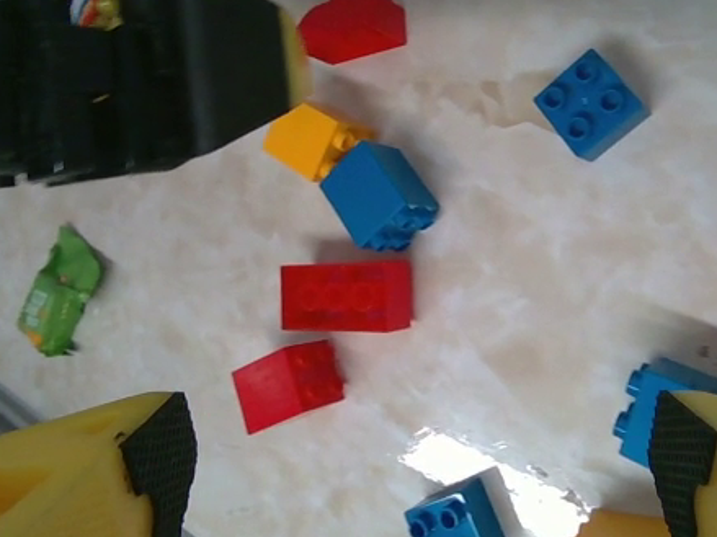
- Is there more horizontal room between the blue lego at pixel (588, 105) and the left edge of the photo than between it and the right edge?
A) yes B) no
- A
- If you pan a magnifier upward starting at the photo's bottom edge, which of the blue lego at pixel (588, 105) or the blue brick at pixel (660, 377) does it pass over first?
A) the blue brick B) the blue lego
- A
